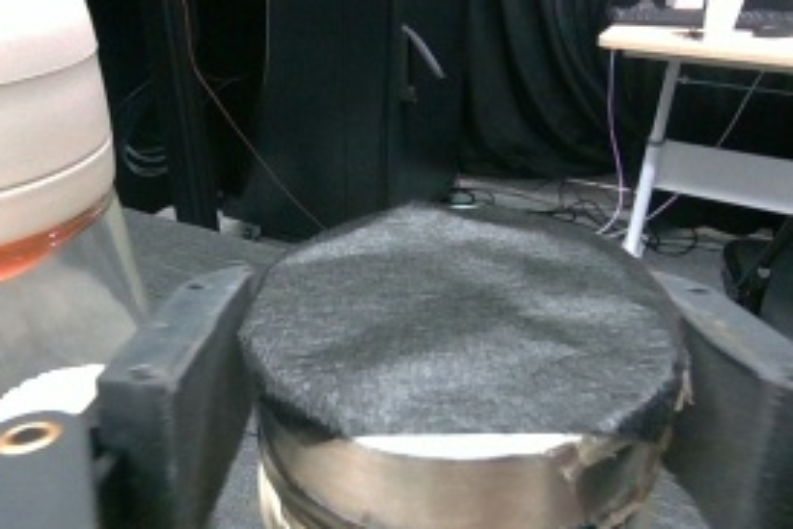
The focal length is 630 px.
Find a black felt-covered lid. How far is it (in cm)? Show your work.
Pixel: (447, 322)
Edges: (247, 319), (675, 323)
Span in pixels = sqrt((675 - 247)^2 + (323 - 319)^2) = 428 px
Physical span: about 4.5 cm
Distance from the camera = focal length * physical span / span in pixels = 630 * 4.5 / 428 = 6.6 cm
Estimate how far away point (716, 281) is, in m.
1.901
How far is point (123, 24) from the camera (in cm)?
145.6
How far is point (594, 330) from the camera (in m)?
0.062
